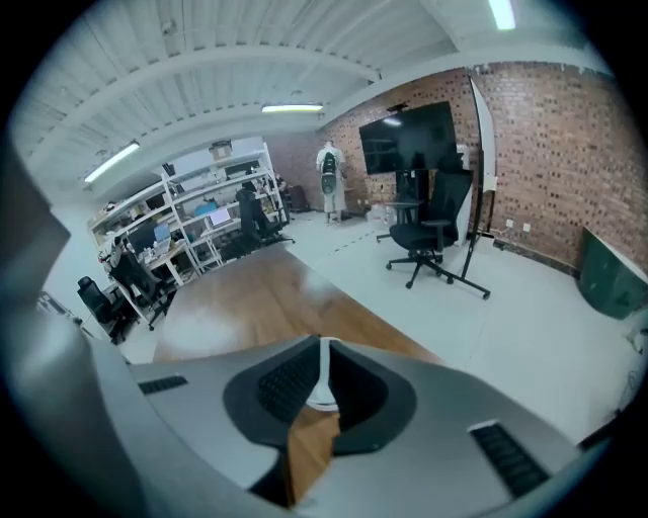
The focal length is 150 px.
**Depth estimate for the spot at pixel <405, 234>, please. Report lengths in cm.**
126.5

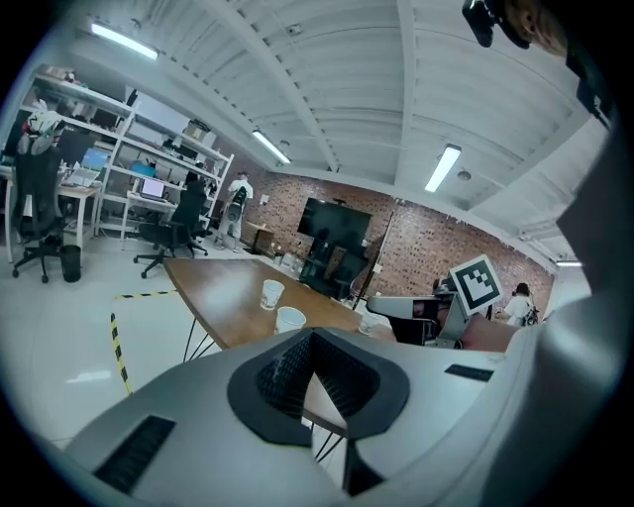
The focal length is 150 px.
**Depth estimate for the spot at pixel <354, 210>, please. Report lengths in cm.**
244.8

